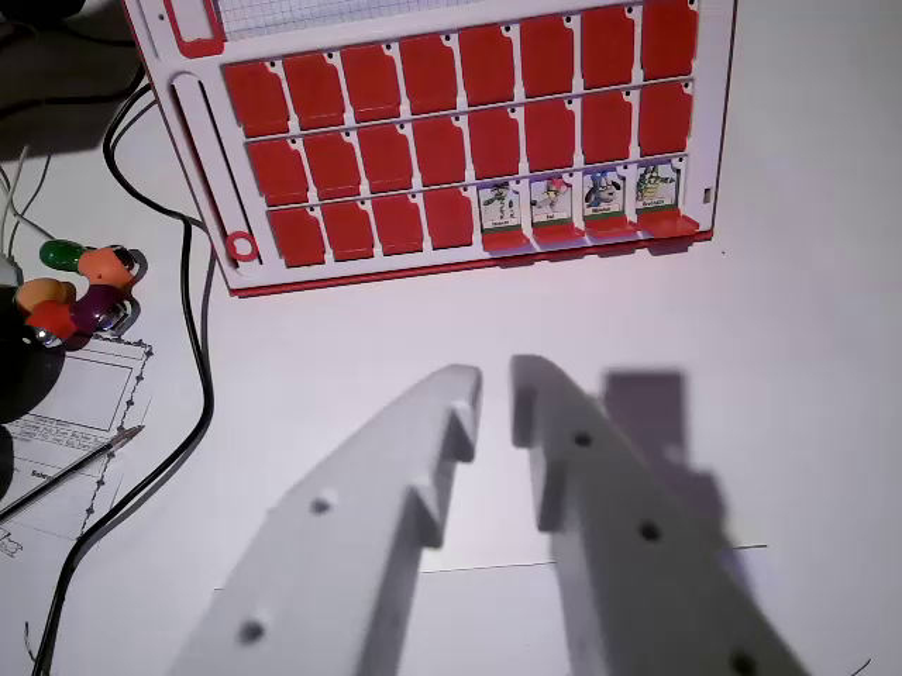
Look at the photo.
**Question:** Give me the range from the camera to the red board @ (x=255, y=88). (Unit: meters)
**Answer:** 0.259 m

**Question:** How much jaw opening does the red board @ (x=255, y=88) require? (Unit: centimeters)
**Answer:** 2.7 cm

